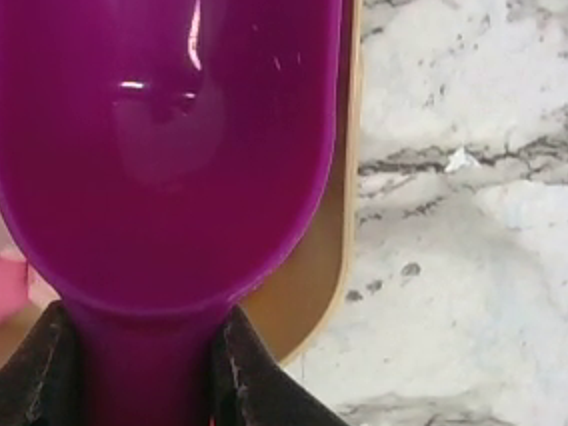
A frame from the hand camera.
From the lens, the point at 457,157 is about 0.220 meters away.
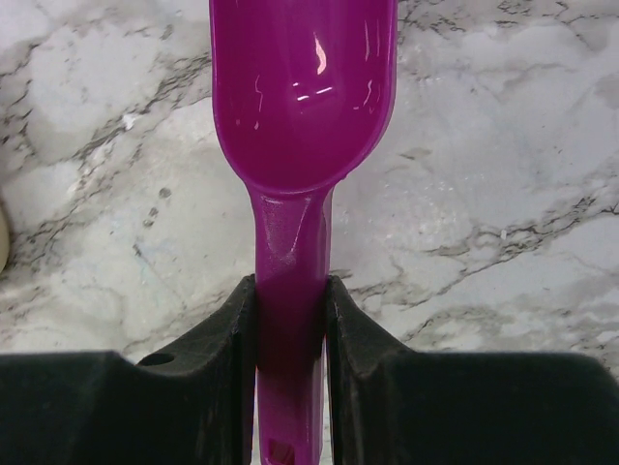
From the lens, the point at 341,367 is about 0.075 meters away.
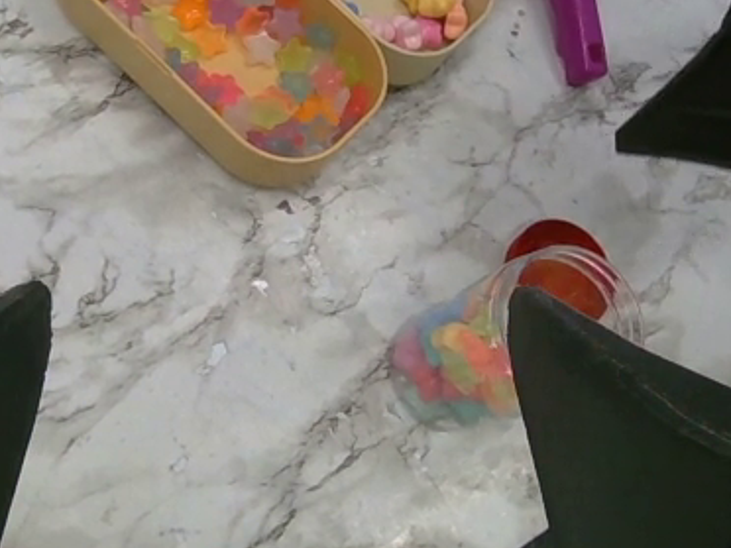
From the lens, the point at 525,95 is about 0.491 meters away.
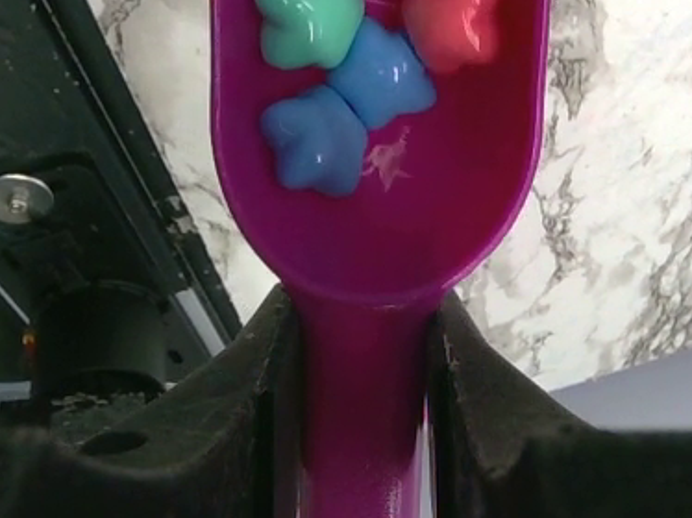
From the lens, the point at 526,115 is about 0.122 meters away.
